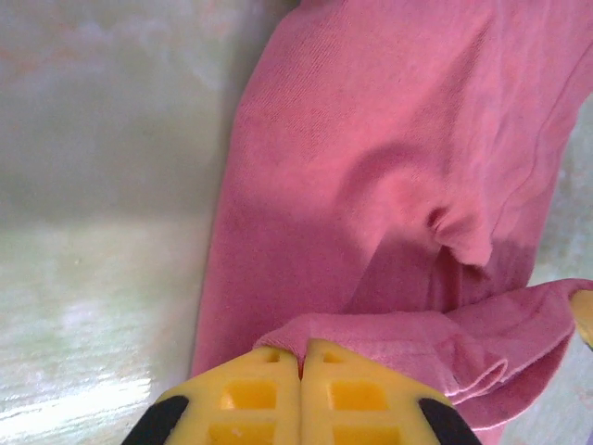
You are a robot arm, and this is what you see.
<question>How far is the spot at x=512, y=309 from me, looking through this camera, in m? Number only.</question>
<answer>0.217</answer>
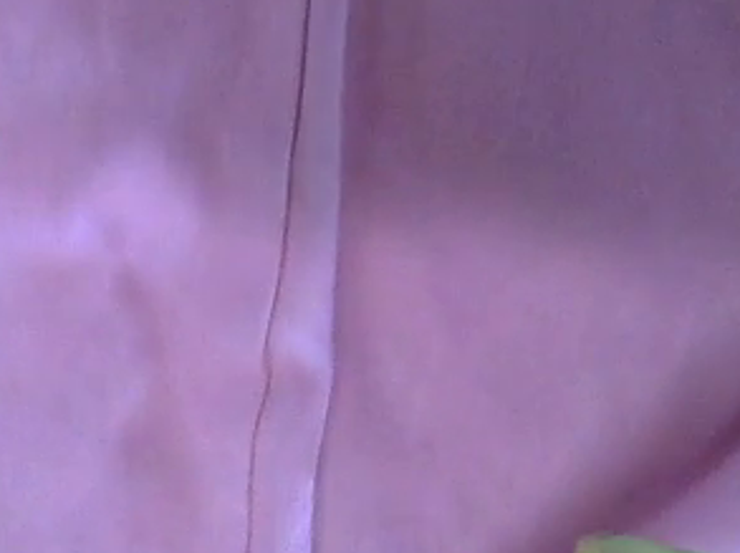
<question>How far is the spot at x=11, y=319 from me, looking through this camera, in m? Number only.</question>
<answer>0.190</answer>
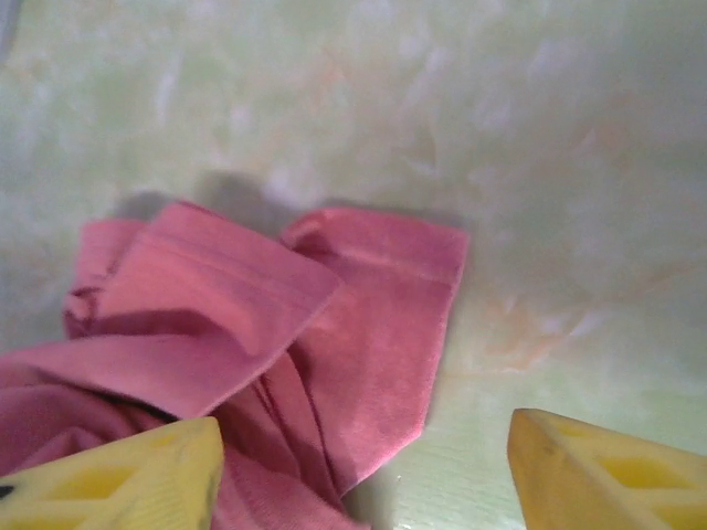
<question>How far is the spot at x=531, y=166 from me, looking through this camera, in m? Number only.</question>
<answer>0.151</answer>
